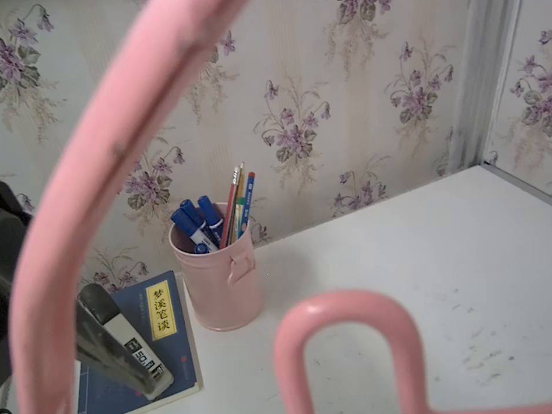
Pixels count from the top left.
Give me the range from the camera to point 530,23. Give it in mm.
605
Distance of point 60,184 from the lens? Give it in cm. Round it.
6
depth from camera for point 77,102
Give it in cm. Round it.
48
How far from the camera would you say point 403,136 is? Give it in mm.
699
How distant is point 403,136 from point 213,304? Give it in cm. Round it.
44
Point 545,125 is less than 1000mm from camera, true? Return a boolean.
True
